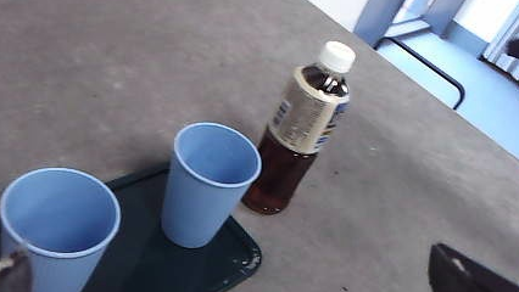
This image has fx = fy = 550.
Prompt: How wide does the hand have to open to take the dark bottle? Give it in cm. No need to be exact.
Response: Around 6 centimetres.

Prompt: Farther one, the dark bottle or the cups?
Response: The dark bottle.

